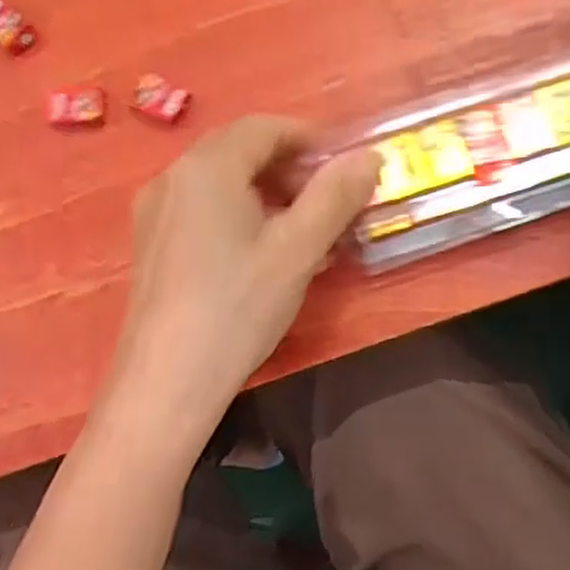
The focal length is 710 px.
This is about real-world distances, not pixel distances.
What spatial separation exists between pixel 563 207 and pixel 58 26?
0.25 metres

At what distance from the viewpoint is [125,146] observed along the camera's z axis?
0.34m

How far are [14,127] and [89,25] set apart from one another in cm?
6.0

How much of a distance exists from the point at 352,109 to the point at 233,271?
0.408 feet

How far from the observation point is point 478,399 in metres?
0.34

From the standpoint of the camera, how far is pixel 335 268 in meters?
0.30

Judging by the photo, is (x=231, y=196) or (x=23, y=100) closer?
(x=231, y=196)

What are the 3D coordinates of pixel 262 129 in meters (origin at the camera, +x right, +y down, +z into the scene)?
(-0.008, -0.057, 0.265)

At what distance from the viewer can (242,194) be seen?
9.66 inches

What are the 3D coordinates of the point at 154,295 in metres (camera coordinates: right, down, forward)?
(-0.042, 0.003, 0.230)

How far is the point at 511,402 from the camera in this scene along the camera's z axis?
1.129ft

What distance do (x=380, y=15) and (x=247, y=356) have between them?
186 mm

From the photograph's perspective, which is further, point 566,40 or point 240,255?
point 566,40

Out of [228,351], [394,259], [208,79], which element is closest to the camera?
[228,351]

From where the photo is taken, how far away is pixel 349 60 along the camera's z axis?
0.33 metres

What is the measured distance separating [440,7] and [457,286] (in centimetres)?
13.1

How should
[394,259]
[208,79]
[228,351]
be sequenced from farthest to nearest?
[208,79] > [394,259] > [228,351]

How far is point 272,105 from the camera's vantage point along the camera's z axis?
326mm

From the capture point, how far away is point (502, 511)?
0.33 m

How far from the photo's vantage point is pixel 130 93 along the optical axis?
1.116 feet

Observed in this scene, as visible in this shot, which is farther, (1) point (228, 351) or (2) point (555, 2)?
(2) point (555, 2)

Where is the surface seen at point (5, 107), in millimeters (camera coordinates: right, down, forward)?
(-134, -85, 353)

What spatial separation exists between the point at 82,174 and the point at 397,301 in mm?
162
